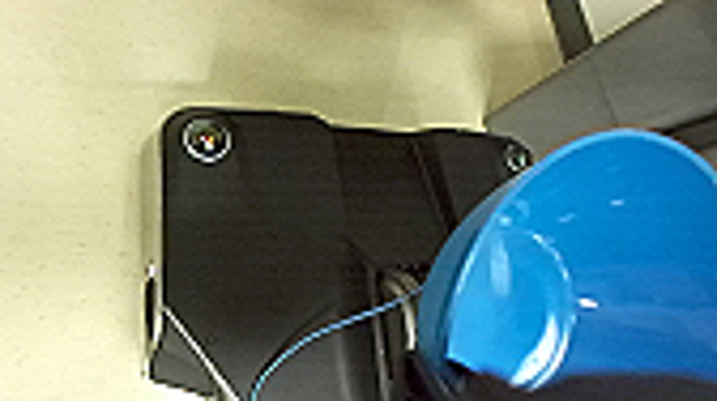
Which one is more in the foreground, the point at 386,381 or the point at 61,138? Reply in plain English. The point at 386,381, it seems.
Range to the point at 420,104? Reply in plain English. 106.4 cm or so.
Estimate the true distance between the point at 104,317 and the point at 61,138. Reply in plain English. Close to 32.8 cm.
